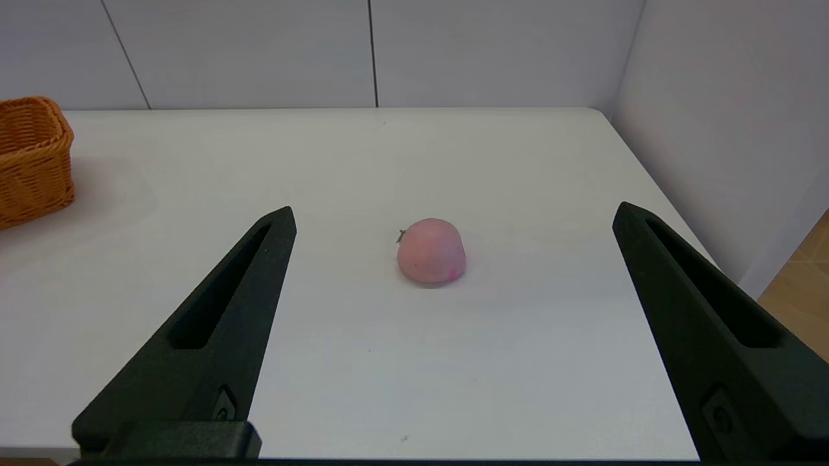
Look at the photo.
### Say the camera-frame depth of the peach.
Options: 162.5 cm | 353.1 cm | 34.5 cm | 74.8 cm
34.5 cm

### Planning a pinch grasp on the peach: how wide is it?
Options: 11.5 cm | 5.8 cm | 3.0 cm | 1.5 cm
5.8 cm

